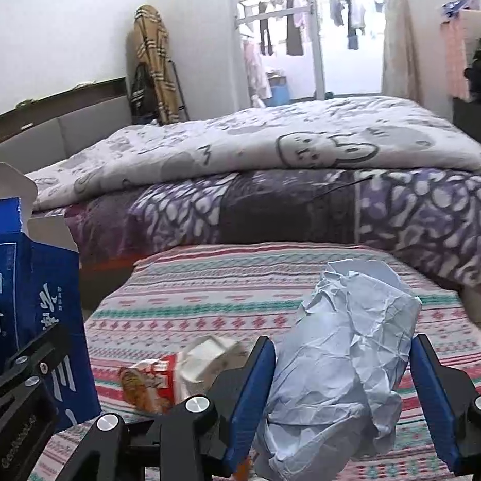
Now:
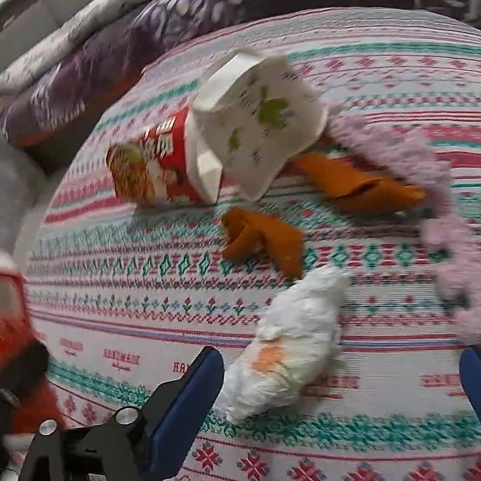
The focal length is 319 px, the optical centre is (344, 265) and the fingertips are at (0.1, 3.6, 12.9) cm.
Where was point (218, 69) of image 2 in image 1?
[196, 345]
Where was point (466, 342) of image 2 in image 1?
out of view
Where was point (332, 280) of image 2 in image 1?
out of view
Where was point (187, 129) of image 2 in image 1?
[176, 374]
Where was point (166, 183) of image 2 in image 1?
[161, 405]
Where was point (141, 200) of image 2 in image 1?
[141, 408]
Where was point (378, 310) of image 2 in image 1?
out of view
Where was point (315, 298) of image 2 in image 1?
out of view
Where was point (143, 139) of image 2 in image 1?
[145, 372]
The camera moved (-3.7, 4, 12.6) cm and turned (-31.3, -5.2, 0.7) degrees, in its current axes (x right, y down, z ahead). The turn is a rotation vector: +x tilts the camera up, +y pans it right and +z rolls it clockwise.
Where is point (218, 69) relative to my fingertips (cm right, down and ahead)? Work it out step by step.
Same point in image 1: (196, 345)
Lens distortion: too large to triangulate
Depth ≈ 14.9 cm
Right of the camera ≈ -7.4 cm
Down from the camera ≈ -11.4 cm
Offset = (right, down, depth) - fingertips = (-7.4, -11.4, 14.9) - (0.1, 3.6, 12.9) = (-7.5, -15.0, 2.0) cm
Would closing now pinch that exact spot? no
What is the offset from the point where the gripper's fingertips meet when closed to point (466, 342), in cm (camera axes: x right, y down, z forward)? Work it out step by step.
Same point in image 1: out of view, so can't triangulate
Depth ≈ 13.6 cm
Right of the camera ≈ 5.6 cm
Down from the camera ≈ 3.5 cm
Offset = (right, down, depth) - fingertips = (5.6, 3.5, 13.6) - (0.1, 3.6, 12.9) = (5.5, -0.1, 0.7) cm
Would closing now pinch that exact spot? no
